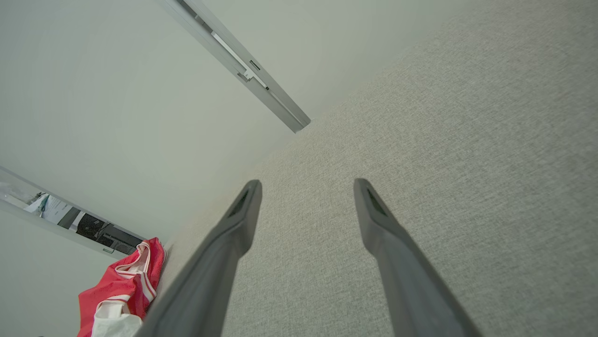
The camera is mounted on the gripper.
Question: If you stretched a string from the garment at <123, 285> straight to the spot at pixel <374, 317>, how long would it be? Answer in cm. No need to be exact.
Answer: 50 cm

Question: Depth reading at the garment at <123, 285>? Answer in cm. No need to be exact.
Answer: 43 cm

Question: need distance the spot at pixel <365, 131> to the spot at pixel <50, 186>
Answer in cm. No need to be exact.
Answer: 135 cm

